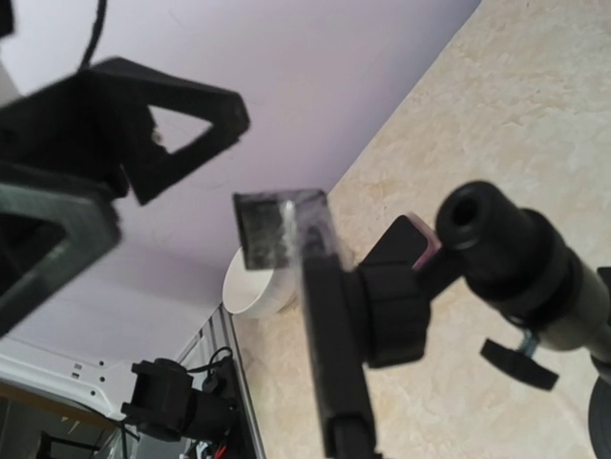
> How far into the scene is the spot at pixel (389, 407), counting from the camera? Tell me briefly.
In camera coordinates, the spot at pixel (389, 407) has a depth of 427mm.
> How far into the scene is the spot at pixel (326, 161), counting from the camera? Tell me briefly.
In camera coordinates, the spot at pixel (326, 161) has a depth of 706mm.
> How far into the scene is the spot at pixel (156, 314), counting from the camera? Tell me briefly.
In camera coordinates, the spot at pixel (156, 314) has a depth of 767mm.
